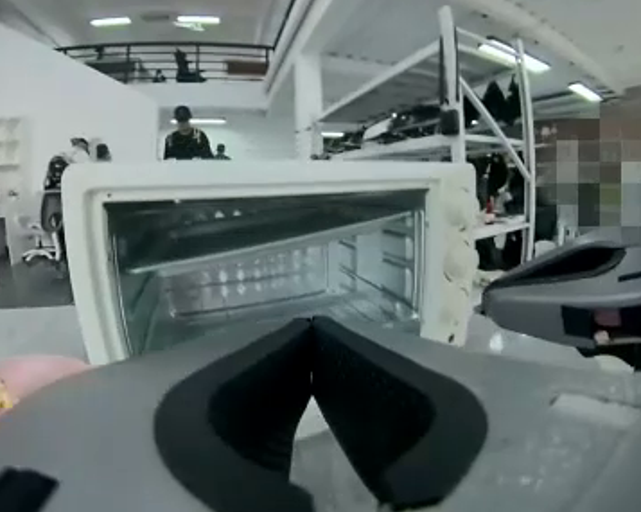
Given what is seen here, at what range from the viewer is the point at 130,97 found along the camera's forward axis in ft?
8.864

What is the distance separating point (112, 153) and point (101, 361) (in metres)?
3.758

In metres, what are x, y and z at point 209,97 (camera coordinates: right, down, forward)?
(-2.098, -2.839, 4.176)

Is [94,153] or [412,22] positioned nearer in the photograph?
[412,22]

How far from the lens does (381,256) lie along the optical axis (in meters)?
0.392

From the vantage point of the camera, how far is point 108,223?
6.80 inches

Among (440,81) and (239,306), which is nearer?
(239,306)

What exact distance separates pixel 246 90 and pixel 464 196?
17.402 ft

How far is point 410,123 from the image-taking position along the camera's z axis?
1310mm

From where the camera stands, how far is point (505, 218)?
4.132 ft

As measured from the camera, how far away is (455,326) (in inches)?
13.60

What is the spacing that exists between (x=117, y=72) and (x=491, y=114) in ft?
18.651

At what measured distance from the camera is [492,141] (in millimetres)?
1072

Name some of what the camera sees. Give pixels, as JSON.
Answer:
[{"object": "oven", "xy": [280, 256]}]

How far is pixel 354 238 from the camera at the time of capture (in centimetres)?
45.3

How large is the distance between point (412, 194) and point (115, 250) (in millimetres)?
295

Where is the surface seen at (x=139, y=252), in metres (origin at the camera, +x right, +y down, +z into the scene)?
(-0.165, 0.004, 0.223)
